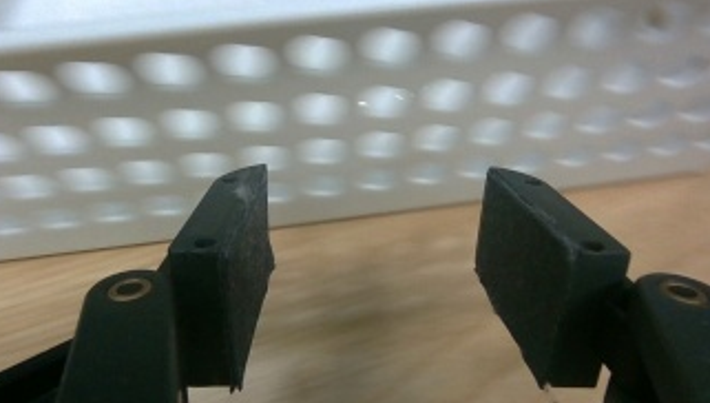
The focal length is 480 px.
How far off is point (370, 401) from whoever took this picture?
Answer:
123 millimeters
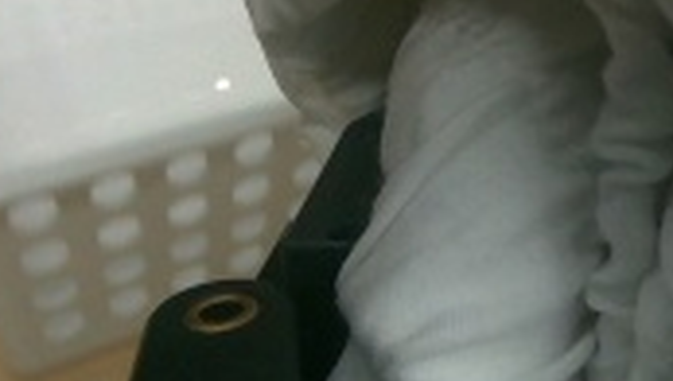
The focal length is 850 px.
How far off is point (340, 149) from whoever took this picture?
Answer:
97 millimeters
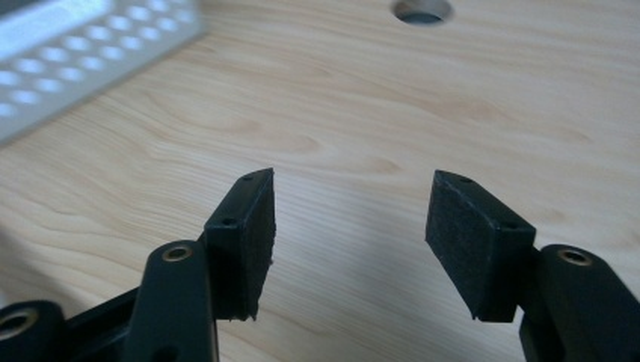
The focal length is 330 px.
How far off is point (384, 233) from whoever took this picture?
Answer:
166 millimeters
